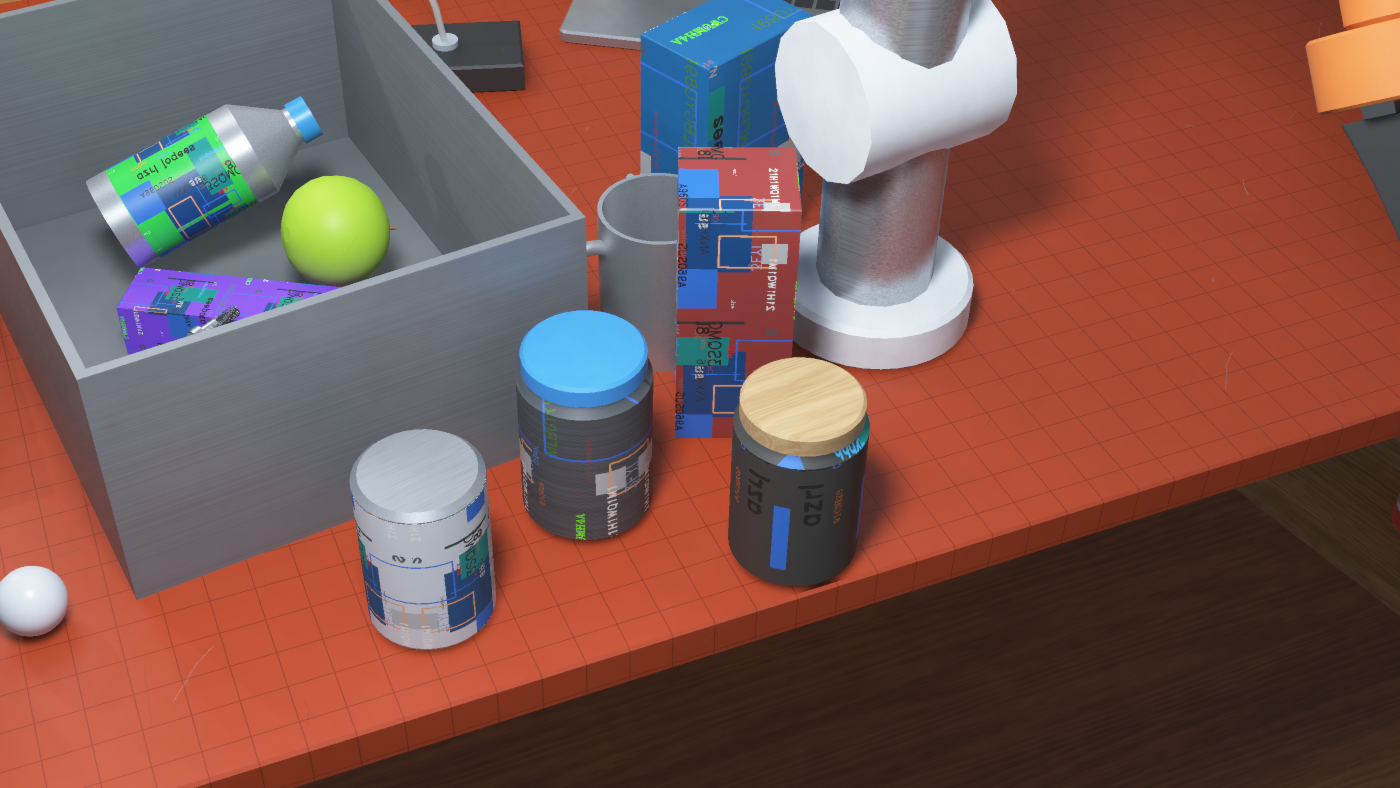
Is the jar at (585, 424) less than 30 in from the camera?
no

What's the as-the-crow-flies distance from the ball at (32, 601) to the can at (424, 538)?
9.1 in

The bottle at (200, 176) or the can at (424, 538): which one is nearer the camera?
the can

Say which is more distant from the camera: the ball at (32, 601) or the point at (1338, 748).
the point at (1338, 748)

